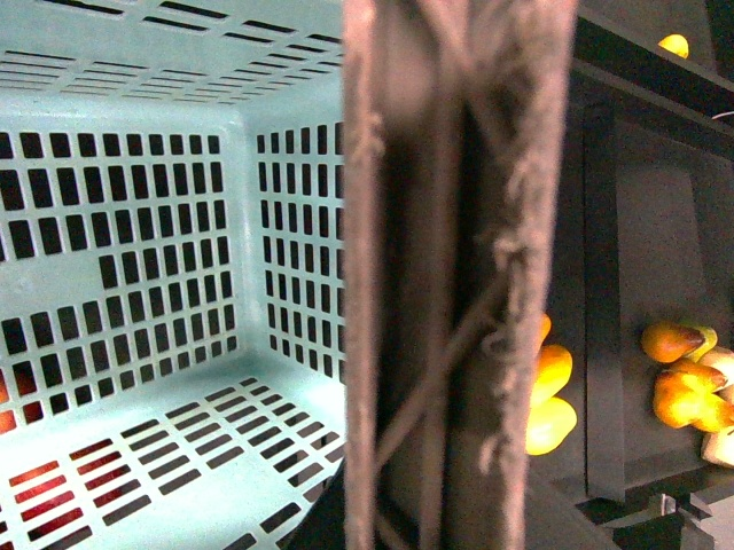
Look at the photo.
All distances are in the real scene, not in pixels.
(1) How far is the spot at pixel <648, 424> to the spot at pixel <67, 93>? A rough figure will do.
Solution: approx. 88 cm
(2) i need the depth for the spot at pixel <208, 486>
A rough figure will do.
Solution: approx. 25 cm
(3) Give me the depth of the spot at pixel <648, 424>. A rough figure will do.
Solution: approx. 76 cm
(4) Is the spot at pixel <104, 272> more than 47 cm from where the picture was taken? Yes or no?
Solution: no
